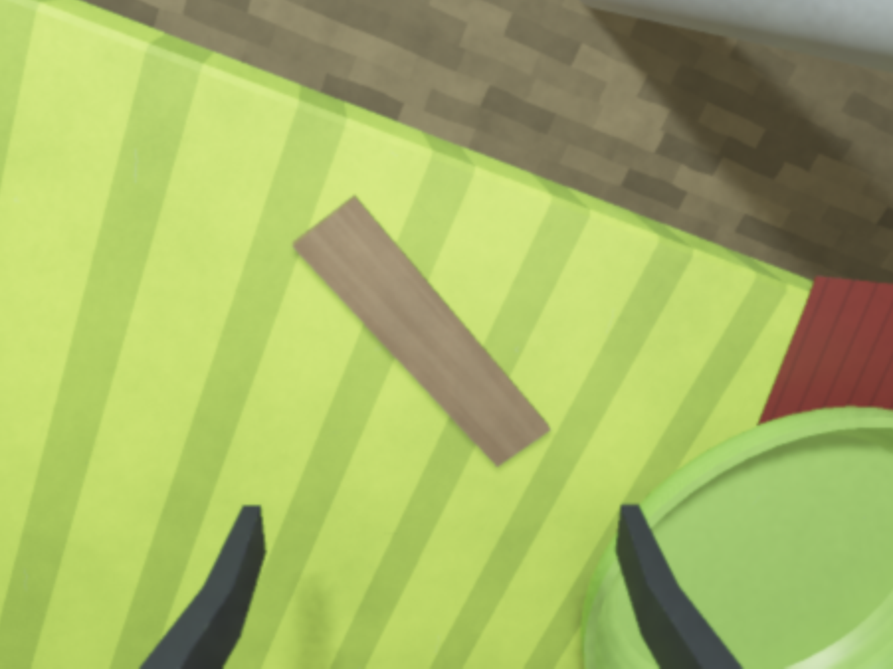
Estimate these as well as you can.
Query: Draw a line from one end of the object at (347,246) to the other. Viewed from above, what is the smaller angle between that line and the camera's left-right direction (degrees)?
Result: 54
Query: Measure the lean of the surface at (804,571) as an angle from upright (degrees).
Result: 90
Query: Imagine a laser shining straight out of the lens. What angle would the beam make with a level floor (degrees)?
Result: 60
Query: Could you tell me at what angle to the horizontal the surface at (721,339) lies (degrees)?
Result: 0
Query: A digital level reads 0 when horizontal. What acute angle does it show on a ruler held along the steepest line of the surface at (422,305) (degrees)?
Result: 0
